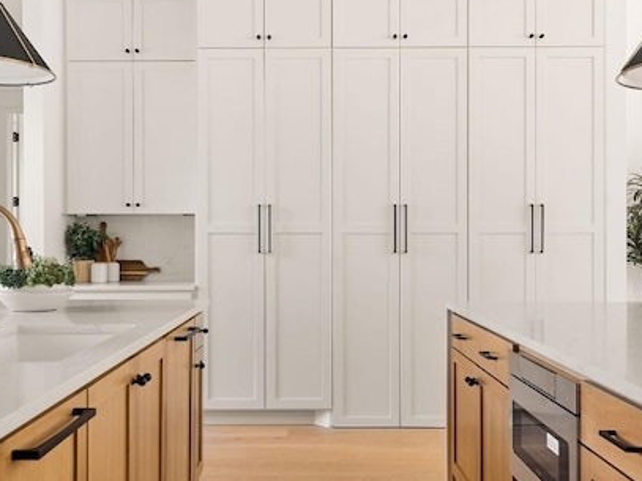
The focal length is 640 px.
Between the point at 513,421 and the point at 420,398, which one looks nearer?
the point at 513,421

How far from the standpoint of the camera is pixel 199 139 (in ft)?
13.2

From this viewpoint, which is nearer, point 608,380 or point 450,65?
point 608,380

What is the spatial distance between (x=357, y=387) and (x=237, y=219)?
130 cm

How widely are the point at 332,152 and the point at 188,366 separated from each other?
6.42ft

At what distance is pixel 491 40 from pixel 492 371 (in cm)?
258

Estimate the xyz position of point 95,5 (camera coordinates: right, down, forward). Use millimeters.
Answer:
(-1504, -1564, 4290)

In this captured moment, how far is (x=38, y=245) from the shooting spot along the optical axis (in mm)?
4049

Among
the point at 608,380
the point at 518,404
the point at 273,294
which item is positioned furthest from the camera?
the point at 273,294

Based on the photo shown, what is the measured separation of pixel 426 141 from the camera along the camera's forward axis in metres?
4.06

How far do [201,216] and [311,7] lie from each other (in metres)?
1.48

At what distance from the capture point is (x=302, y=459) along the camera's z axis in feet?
11.2

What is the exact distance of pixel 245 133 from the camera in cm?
405

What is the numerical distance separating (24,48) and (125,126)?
250cm

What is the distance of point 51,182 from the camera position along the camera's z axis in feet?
13.6

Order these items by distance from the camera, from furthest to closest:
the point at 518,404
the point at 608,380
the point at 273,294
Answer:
the point at 273,294 > the point at 518,404 > the point at 608,380

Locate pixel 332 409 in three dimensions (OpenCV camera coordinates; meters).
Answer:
(0.07, 1.06, 4.03)

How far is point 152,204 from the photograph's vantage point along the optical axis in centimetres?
438

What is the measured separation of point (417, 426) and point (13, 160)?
440cm

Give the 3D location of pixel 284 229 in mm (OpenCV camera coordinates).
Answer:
(-229, -68, 4042)

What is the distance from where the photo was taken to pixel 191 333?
99.5 inches

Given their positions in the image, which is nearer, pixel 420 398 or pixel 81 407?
pixel 81 407

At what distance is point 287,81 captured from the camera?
4041 mm
